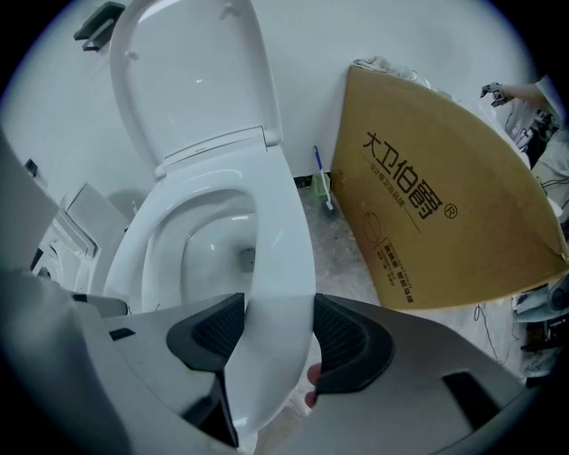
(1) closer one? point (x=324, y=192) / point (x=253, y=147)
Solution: Point (x=253, y=147).
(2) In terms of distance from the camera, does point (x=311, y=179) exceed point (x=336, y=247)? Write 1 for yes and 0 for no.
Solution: 1
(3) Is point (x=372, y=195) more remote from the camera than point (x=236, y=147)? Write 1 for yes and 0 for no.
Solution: 1
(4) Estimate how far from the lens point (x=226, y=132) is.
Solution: 284 millimetres.
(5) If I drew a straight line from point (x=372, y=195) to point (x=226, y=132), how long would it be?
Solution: 503 millimetres.
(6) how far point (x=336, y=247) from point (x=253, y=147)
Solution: 529 millimetres.
